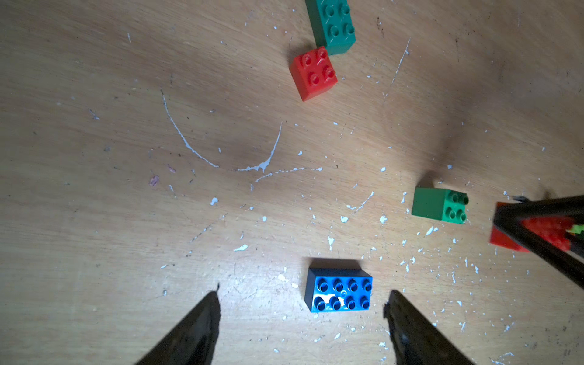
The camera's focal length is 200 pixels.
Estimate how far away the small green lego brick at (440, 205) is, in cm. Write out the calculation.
True span ≈ 3.1 cm
Opposite edges: (438, 219), (443, 189)
Span in the image = √((443 − 438)² + (219 − 189)²) = 30 px
Depth = focal length × true span ÷ span in the image = 200 × 3.1 ÷ 30 = 20.7 cm
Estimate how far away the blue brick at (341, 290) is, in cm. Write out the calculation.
True span ≈ 6.7 cm
Opposite edges: (305, 290), (371, 290)
Span in the image = 371 − 305 = 66 px
Depth = focal length × true span ÷ span in the image = 200 × 6.7 ÷ 66 = 20.3 cm
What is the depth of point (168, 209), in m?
0.167
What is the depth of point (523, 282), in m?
0.327
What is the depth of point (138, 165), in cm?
15.9
